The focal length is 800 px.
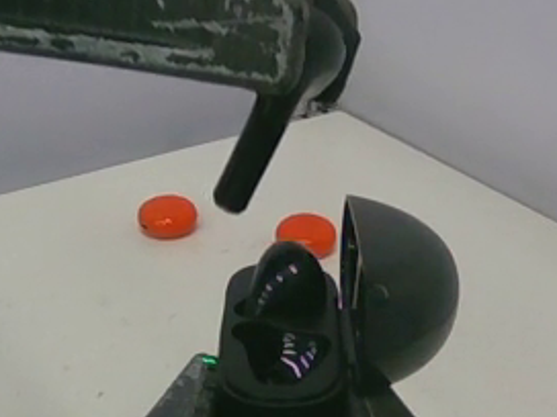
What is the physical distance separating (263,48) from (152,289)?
49.5cm

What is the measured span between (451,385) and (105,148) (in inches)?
19.39

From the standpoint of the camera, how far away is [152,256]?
630 mm

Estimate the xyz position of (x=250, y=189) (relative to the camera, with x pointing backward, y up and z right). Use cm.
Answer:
(-12.6, 0.3, -0.4)

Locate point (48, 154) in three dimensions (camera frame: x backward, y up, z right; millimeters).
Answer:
(-823, 54, -235)

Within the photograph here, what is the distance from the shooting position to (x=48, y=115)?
0.805m

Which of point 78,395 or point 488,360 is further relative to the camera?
point 488,360

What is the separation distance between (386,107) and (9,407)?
0.552m

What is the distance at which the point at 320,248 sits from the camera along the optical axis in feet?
2.059

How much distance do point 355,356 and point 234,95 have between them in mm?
820

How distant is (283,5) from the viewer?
0.108 metres

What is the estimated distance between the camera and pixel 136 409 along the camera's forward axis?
477 millimetres

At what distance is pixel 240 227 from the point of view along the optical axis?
67.4 cm

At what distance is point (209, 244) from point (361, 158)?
223 mm

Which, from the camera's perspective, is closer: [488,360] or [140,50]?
[140,50]

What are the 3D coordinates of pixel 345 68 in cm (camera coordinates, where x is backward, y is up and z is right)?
(-12.9, 2.2, 1.1)

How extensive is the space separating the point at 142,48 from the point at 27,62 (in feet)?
2.309

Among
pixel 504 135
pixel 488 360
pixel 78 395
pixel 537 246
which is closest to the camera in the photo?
pixel 78 395

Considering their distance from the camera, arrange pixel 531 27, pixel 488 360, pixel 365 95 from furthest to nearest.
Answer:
pixel 365 95, pixel 531 27, pixel 488 360

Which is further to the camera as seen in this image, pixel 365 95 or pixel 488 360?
pixel 365 95

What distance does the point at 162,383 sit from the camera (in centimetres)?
49.9

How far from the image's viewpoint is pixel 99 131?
84.5 centimetres

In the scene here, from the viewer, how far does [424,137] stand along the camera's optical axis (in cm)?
85.0
